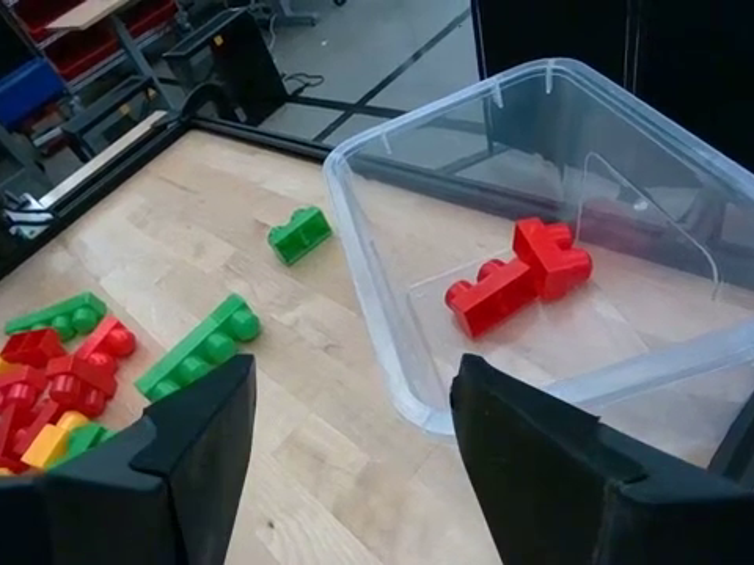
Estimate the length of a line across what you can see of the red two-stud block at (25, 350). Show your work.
Actual size: about 6.6 cm
Edge pixels: (0, 355), (61, 345)
Apparent size = sqrt((61 - 0)^2 + (355 - 345)^2) = 62 px
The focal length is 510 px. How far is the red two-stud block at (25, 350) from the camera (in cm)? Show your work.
Distance = focal length * actual size / apparent size = 510 * 6.6 / 62 = 54.3 cm
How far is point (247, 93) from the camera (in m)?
2.79
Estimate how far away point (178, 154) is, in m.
0.85
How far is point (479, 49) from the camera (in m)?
1.63
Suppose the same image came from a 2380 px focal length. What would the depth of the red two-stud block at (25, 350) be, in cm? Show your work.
Distance = focal length * actual size / apparent size = 2380 * 6.6 / 62 = 253.4 cm
